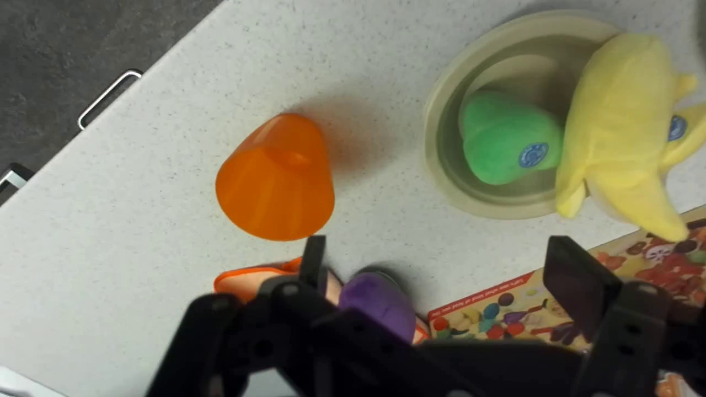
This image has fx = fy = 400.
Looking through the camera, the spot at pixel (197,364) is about 3 in away.
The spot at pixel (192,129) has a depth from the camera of 13 in.
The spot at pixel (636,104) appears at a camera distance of 9 in.
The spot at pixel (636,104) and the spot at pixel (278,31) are 9 in apart.
